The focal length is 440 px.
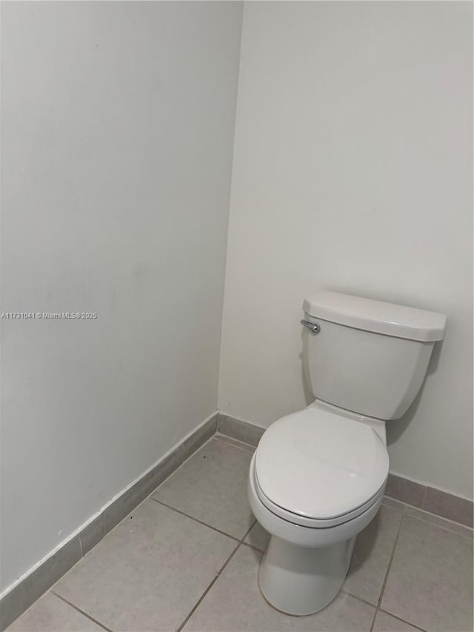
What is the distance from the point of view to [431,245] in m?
1.36

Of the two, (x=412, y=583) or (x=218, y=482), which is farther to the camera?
(x=218, y=482)

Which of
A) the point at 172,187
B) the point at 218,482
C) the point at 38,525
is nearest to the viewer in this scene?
the point at 38,525

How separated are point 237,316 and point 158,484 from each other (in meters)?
0.70

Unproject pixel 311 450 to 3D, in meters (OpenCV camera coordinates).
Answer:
(0.20, 0.36, 1.17)

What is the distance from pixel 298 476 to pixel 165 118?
3.38 ft

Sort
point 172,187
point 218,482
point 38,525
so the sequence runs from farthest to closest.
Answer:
point 218,482 > point 172,187 > point 38,525

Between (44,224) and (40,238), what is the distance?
3 centimetres

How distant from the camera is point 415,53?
1278 millimetres

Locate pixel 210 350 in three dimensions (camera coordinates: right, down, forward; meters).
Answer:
(-0.11, 0.14, 1.76)

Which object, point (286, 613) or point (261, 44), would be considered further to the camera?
point (261, 44)

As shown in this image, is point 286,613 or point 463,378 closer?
point 286,613

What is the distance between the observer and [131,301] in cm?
126

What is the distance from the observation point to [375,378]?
4.38 feet

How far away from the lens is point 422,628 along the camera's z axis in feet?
3.76

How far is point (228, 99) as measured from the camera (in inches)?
59.5

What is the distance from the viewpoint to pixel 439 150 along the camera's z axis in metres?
1.30

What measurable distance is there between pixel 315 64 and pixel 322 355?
37.1 inches

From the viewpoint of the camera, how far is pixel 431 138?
130 cm

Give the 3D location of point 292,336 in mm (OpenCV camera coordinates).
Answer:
(209, 79, 1653)

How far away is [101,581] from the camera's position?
47.3 inches

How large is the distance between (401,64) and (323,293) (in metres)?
0.73

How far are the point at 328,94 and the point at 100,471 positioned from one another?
1379mm
